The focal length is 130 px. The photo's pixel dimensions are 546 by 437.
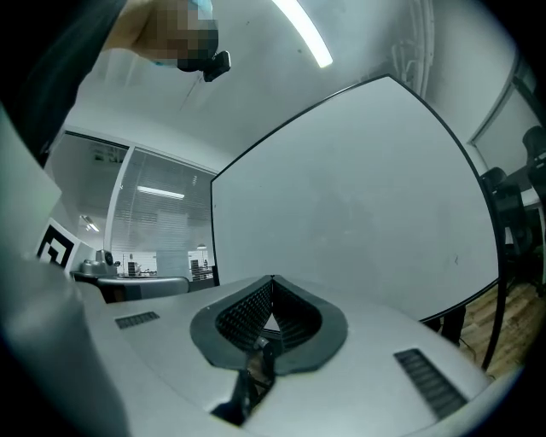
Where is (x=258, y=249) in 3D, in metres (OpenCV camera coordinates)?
(-0.052, 0.123, 0.463)

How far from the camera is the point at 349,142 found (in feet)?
1.12

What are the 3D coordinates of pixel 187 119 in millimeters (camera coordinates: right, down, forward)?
(-1338, -1517, 1511)

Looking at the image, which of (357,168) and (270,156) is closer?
(357,168)

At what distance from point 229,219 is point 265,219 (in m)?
0.21

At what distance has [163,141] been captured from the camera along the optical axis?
1.29 meters

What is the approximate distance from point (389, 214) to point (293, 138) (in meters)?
0.42

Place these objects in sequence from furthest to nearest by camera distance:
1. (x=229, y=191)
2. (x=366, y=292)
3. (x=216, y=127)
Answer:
(x=216, y=127), (x=229, y=191), (x=366, y=292)

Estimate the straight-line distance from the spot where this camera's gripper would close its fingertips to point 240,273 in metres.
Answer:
0.45

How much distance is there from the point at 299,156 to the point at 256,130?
226.2 cm

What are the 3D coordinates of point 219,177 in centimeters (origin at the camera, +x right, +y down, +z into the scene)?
(-30.7, -22.5, 69.6)

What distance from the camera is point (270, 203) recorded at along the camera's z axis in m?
0.47

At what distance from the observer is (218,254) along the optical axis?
593 millimetres

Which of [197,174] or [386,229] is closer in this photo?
[386,229]

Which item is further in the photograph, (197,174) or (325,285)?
(197,174)

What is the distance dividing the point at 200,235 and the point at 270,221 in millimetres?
1291

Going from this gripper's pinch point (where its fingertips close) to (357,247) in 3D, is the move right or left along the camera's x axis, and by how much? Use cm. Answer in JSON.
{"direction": "right", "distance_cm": 22.6}

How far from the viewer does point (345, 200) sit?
330mm

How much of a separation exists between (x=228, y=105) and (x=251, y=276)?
7.925ft

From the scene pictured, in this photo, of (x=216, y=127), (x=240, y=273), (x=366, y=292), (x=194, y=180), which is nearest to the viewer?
(x=366, y=292)

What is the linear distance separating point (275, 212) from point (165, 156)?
72.75 inches

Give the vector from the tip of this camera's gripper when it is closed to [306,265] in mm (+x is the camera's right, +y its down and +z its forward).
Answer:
(106, 93, 252)

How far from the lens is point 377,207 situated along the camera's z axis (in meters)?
0.28

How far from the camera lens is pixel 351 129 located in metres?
0.34

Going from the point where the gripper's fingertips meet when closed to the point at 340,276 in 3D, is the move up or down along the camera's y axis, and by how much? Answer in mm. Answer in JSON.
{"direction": "down", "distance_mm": 107}

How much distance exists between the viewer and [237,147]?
7.396 feet

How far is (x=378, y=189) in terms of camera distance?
284 millimetres
